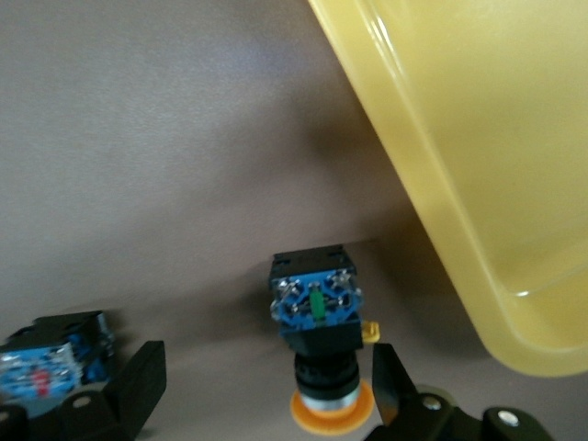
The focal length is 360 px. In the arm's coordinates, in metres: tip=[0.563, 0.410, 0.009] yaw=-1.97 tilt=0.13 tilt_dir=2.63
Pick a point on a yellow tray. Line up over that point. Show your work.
Yellow tray: pixel (470, 87)
Going straight down, the gripper lands at: (274, 334)
Gap right in the image ≈ 0.085 m
Gap up in the image ≈ 0.115 m
Image right, in the arm's axes = (cos(yaw), sin(yaw)) = (cos(-1.97), sin(-1.97)) = (-0.389, -0.921)
Image up, in the arm's axes = (-sin(yaw), cos(yaw)) = (0.921, -0.389)
Move = gap right × image right + gap up × image up = 0.085 × (-0.389, -0.921) + 0.115 × (0.921, -0.389) = (0.073, -0.123) m
New position = tip + move = (0.563, 0.410) + (0.073, -0.123) = (0.636, 0.287) m
Distance to move = √(0.073² + (-0.123)²) = 0.143 m
Lined up already (within 0.02 m)? 0.143 ≥ 0.02, so no
